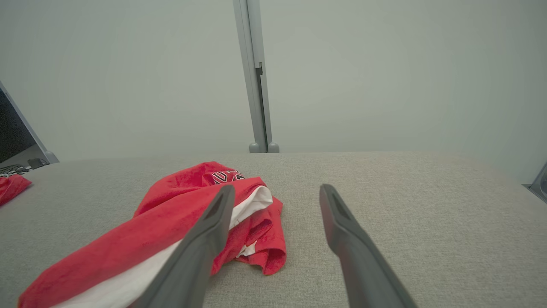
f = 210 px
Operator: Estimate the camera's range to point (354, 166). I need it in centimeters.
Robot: 36.8 centimeters
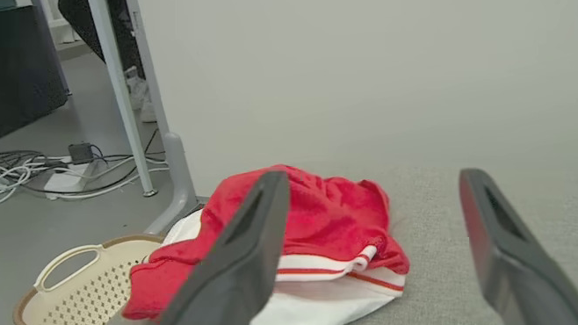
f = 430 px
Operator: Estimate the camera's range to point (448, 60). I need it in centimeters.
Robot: 72.5 centimeters
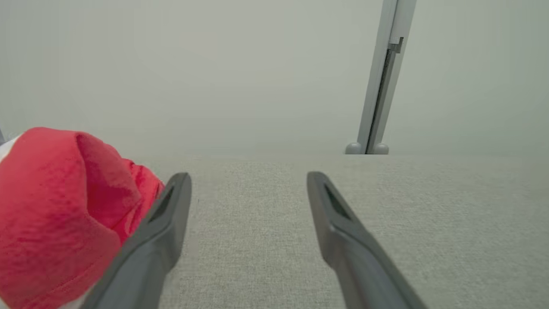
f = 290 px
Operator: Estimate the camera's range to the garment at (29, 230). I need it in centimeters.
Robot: 13.6 centimeters
